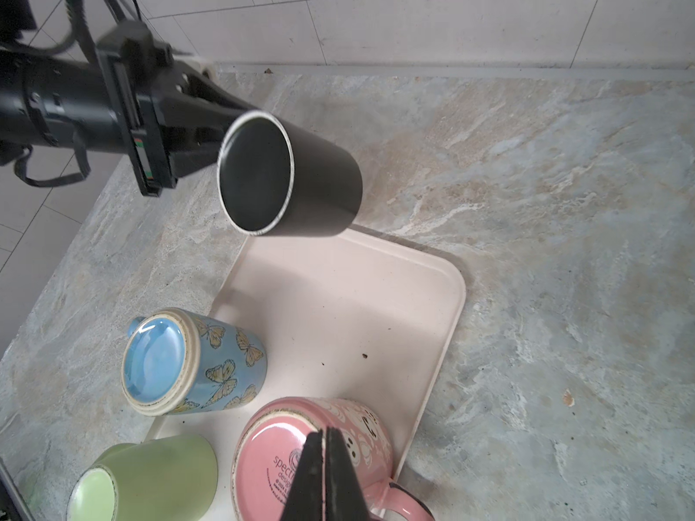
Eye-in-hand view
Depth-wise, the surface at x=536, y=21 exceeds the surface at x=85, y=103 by sixteen centimetres.
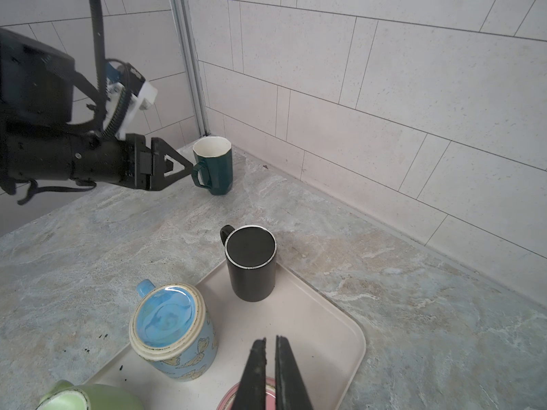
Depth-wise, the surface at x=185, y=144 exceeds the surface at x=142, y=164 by fifty-one centimetres.
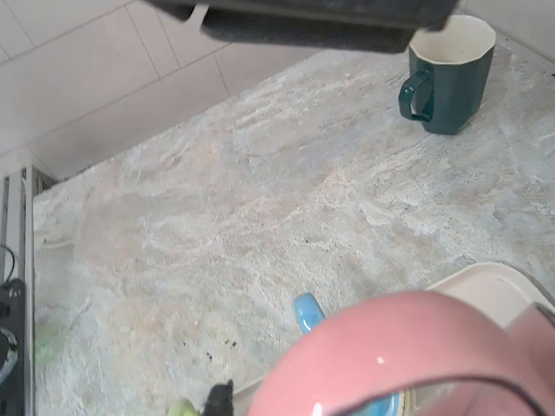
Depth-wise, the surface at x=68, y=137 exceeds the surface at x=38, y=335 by eighteen centimetres.
